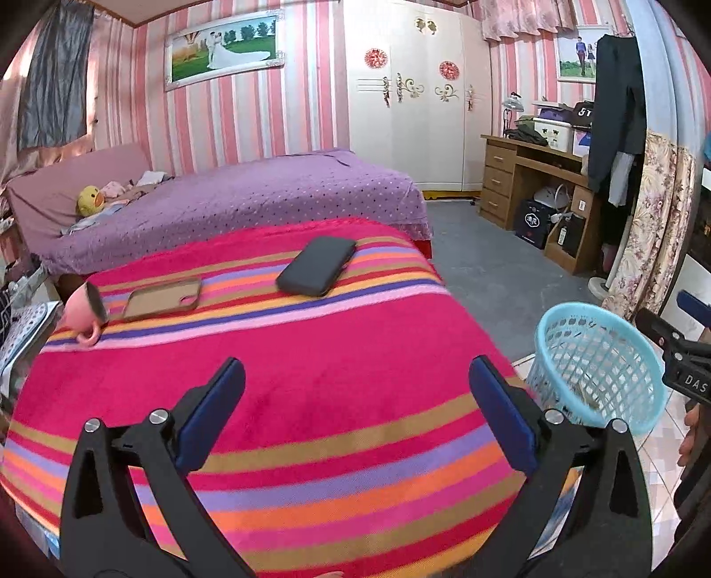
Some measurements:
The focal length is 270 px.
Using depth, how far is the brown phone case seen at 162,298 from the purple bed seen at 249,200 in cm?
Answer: 74.9 cm.
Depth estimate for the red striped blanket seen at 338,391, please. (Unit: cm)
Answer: 24.0 cm.
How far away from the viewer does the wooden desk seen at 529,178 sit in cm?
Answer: 171.4 cm.
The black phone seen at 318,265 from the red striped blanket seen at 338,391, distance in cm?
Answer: 21.7 cm.
